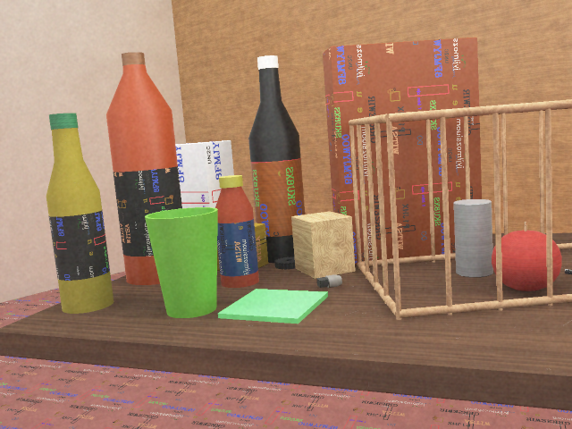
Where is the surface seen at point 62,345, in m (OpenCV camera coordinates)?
(-0.233, 0.136, 0.583)

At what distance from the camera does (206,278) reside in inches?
23.83

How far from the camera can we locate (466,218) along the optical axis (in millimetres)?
665

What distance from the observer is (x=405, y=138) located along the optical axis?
2.504 ft

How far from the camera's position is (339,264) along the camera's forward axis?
733 millimetres

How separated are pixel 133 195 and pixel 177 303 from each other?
0.204 m

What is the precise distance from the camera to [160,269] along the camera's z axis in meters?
0.602

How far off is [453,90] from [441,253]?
22.6cm

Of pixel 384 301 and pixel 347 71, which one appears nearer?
pixel 384 301

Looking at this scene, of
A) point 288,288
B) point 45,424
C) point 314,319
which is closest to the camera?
point 314,319

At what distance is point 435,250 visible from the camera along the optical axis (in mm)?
790

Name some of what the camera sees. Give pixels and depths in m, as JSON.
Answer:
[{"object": "cylinder", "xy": [473, 238], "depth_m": 0.665}, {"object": "cup", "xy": [186, 259], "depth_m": 0.589}, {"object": "gear", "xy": [285, 263], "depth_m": 0.786}, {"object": "bottle", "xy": [77, 223], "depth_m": 0.641}]

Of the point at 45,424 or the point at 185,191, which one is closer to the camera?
the point at 185,191

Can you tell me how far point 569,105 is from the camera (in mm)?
526

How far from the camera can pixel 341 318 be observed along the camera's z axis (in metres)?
0.565

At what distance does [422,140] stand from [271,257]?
27.4cm

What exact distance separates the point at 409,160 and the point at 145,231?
0.371 meters

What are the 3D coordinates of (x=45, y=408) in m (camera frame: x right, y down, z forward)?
(-0.947, 0.764, 2.201)
